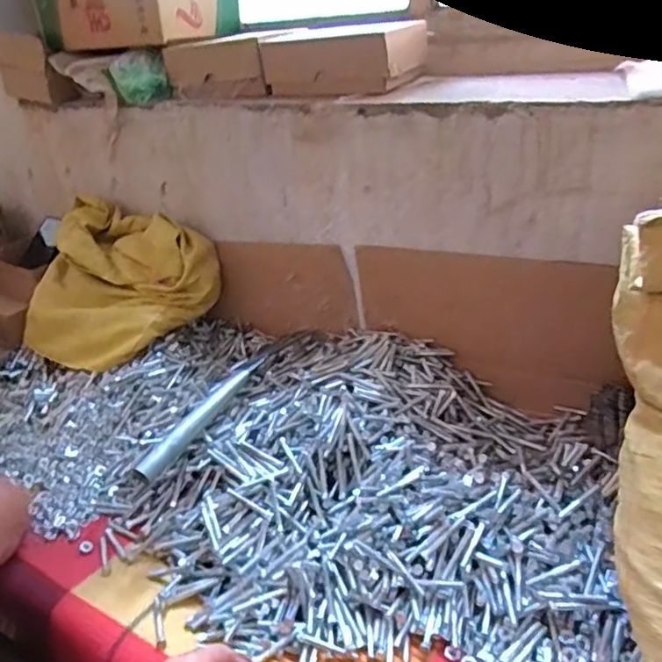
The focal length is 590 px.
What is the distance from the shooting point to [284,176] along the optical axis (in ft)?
2.568

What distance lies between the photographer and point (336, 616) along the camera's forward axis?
1.839ft

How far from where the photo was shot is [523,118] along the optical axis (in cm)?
60.0

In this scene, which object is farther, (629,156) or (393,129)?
(393,129)

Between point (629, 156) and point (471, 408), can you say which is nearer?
point (629, 156)

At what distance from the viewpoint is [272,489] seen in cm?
63.7

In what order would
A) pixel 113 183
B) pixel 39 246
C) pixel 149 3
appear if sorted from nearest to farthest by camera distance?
pixel 149 3
pixel 113 183
pixel 39 246

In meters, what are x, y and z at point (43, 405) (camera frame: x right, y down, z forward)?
(-0.430, 0.111, 0.883)

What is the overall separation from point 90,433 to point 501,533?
549 mm

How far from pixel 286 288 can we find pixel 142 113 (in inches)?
13.12

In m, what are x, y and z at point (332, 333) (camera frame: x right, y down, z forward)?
(0.002, 0.003, 0.850)

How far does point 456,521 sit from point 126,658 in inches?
13.35

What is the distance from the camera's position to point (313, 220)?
79.4cm

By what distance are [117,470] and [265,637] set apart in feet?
1.046

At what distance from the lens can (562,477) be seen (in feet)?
2.046

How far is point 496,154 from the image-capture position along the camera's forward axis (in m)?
0.630

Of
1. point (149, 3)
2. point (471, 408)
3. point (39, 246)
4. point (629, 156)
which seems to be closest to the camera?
point (629, 156)

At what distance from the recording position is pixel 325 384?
0.730m

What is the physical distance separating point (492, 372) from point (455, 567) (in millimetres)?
267

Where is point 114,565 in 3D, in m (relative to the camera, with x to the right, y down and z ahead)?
(-0.239, 0.259, 0.651)

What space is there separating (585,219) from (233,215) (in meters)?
0.474

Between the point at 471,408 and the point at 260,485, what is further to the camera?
the point at 471,408

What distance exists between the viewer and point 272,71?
76.6cm
